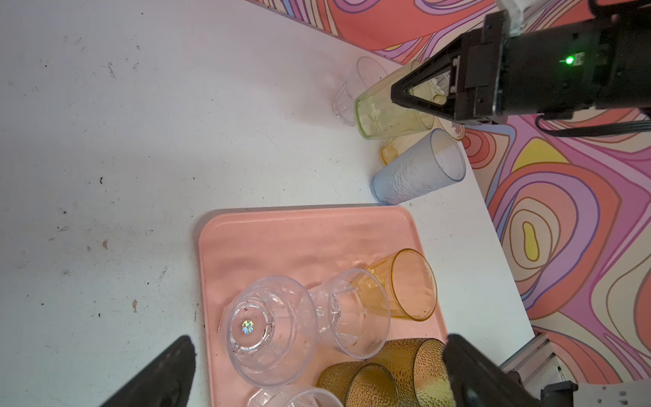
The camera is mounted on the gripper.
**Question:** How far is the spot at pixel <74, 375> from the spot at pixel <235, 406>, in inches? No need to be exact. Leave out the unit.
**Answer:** 6

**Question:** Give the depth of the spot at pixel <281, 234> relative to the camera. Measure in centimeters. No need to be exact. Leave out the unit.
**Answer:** 35

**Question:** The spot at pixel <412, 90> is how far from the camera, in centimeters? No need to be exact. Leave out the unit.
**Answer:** 28

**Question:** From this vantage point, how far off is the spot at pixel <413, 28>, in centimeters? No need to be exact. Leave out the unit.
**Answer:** 67

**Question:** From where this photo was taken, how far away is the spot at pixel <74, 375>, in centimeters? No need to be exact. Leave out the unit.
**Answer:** 21

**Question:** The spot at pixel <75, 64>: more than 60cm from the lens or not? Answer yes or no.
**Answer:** No

